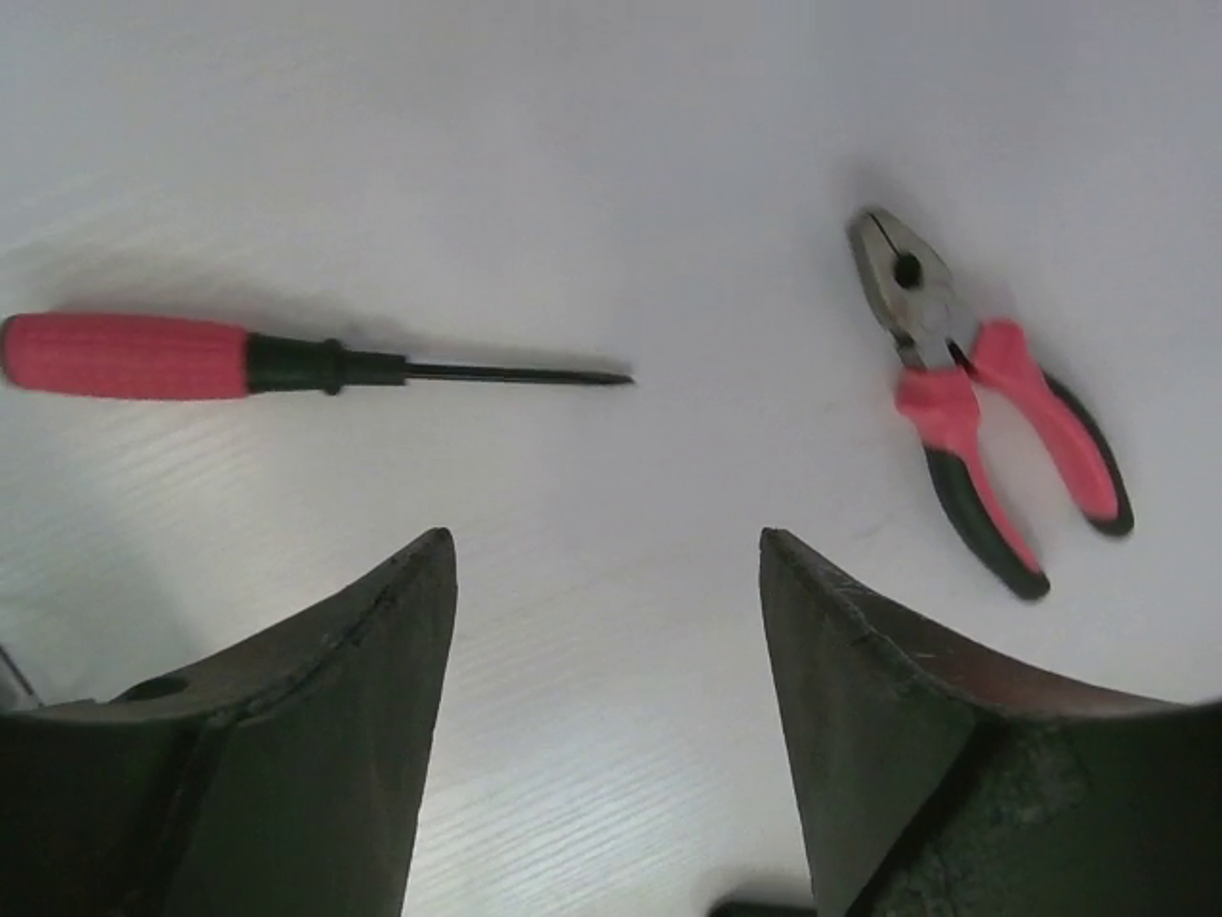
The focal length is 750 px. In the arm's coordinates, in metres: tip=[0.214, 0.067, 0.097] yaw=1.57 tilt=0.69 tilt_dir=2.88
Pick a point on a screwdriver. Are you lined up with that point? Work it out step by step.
Screwdriver: at (90, 354)
Spot straight below the gripper: (549, 460)
Offset right in the picture ≈ -0.115 m
Offset up in the picture ≈ 0.037 m
Picture right, in the arm's axes = (cos(yaw), sin(yaw)) = (cos(1.57), sin(1.57)) = (0.001, 1.000)
Picture up, in the arm's axes = (-sin(yaw), cos(yaw)) = (-1.000, 0.001)
Move = offset right * picture right + offset up * picture up = -0.115 * (0.001, 1.000) + 0.037 * (-1.000, 0.001) = (-0.037, -0.115) m
Goal = tip + move = (0.214, 0.067) + (-0.037, -0.115) = (0.177, -0.048) m
Length of the move = sqrt((-0.037)^2 + (-0.115)^2) = 0.121 m
Lined up (within 0.02 m)? 0.121 >= 0.02, so no
